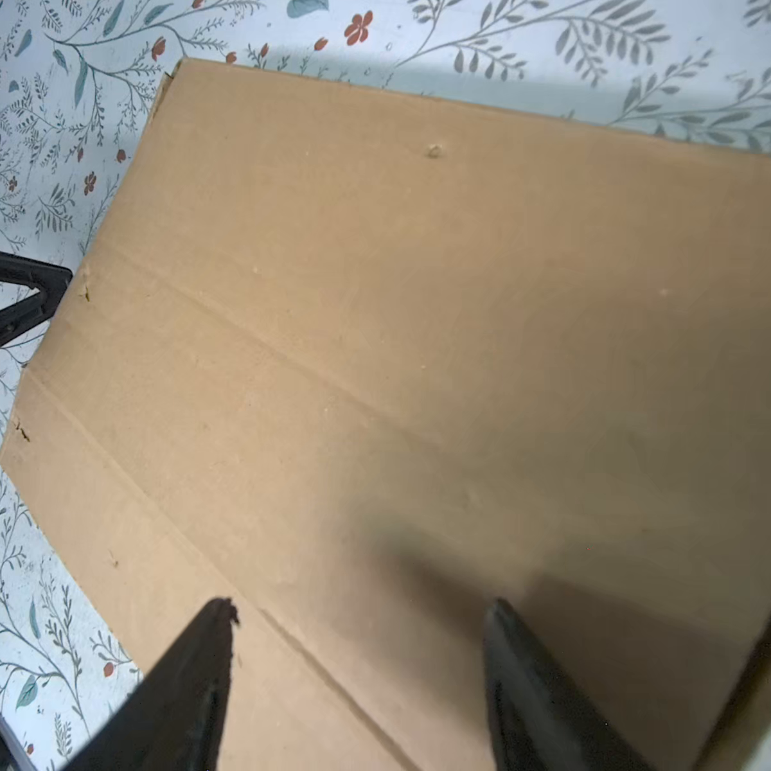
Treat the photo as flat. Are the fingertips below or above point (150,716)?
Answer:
above
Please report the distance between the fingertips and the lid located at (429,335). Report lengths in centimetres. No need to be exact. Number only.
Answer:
7
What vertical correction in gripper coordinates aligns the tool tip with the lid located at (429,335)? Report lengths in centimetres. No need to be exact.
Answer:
4 up
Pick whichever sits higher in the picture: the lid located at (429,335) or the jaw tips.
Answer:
the lid located at (429,335)
